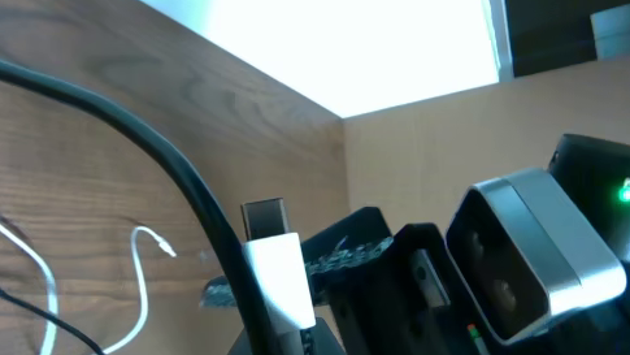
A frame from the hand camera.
Q1. Who is nearer to the camera, point column 504, row 43 or point column 209, row 180?
A1. point column 209, row 180

Q2. Out of point column 270, row 263 and point column 490, row 34, which is closer in?
A2. point column 270, row 263

Q3. depth check: point column 624, row 4 vs point column 327, row 14, which is farther
A3. point column 624, row 4

Q4. What is the true 3D distance from point column 504, row 43 to point column 624, row 4? (Unit: inches)
A4. 8.5

Q5. Measure point column 385, row 210 to point column 327, row 14, straight line. (Unit: inches)
A5. 20.1

